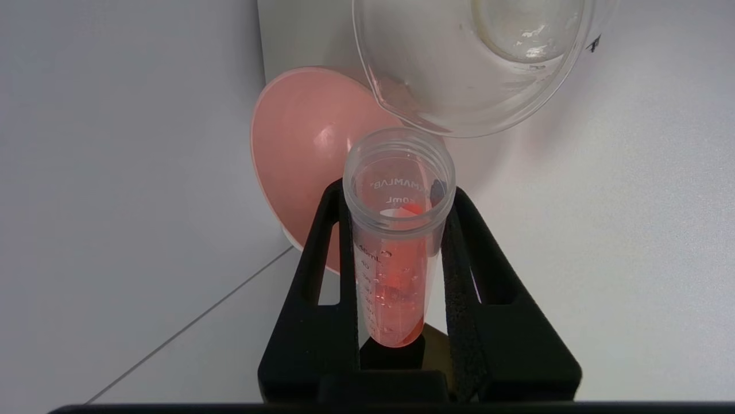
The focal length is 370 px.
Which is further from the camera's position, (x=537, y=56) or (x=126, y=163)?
(x=126, y=163)

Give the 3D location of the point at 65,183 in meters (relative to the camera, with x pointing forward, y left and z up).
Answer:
(0.234, 0.190, 0.013)

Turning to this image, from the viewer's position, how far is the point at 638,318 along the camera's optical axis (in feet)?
0.800

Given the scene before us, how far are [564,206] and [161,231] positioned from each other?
0.304 meters

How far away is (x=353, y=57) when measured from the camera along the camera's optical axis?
0.900ft

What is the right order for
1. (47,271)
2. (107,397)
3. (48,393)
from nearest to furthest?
(47,271) < (48,393) < (107,397)

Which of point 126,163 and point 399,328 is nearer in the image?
point 399,328

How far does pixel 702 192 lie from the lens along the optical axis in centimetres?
19.2

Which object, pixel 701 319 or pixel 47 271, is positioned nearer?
pixel 701 319

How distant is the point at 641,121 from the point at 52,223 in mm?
353

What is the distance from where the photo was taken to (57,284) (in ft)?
0.820

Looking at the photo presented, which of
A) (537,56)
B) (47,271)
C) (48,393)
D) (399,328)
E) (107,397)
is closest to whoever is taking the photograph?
(399,328)

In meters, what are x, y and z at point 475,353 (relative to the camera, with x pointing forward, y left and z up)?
(0.072, -0.022, -0.029)

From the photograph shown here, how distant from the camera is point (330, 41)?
27.9 cm

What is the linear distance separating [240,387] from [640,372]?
0.423 meters

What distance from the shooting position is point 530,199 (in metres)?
0.250

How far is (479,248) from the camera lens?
0.097m

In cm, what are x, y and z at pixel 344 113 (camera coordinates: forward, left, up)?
(28.0, 1.5, 6.8)

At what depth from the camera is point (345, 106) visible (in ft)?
0.902

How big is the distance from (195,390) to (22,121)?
313 mm

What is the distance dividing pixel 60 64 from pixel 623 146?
1.056 ft

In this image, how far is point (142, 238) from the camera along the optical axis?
0.291 meters

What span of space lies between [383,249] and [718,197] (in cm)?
19.5
